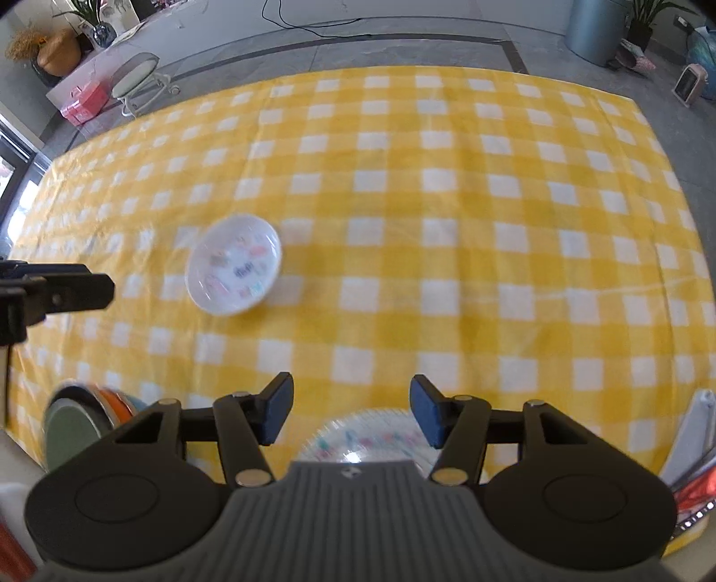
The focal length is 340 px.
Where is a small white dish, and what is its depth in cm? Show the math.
Location: (235, 263)
Edges: (203, 310), (265, 220)
Size in pixels = √((265 - 203)² + (310 - 220)²) = 109 px
Actual size ≈ 9.8 cm
Distance from the camera = focal length · actual size / size in pixels = 340 · 9.8 / 109 = 30.6 cm
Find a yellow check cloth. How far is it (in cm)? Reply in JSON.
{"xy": [496, 235], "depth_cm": 26.8}
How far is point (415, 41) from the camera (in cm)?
99.2
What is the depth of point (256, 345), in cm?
27.2
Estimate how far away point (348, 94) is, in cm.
35.4
